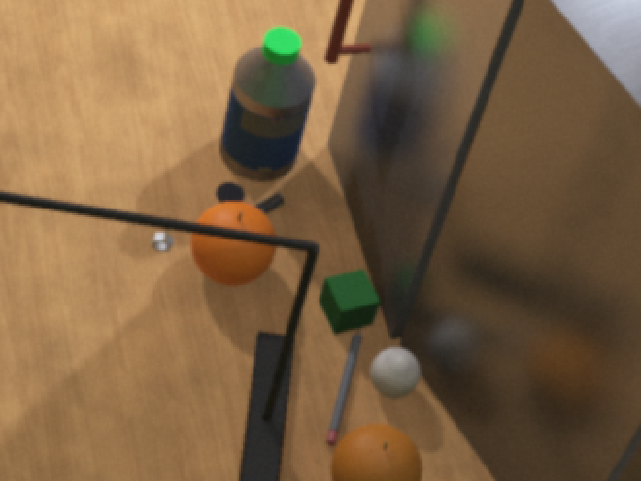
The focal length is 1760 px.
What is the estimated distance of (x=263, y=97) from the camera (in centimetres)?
144.2

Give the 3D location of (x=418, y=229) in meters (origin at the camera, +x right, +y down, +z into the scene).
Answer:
(0.075, -0.008, 1.348)

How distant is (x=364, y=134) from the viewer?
4.764 ft

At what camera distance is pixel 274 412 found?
137.6 centimetres

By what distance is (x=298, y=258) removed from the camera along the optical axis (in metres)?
1.481

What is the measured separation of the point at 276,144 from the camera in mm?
1484

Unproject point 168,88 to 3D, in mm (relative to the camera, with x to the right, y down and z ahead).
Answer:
(-135, -135, 1569)

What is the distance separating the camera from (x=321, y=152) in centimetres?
155.4

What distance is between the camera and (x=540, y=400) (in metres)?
1.281

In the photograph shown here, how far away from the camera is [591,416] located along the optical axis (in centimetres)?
122.8

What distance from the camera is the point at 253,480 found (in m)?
1.339
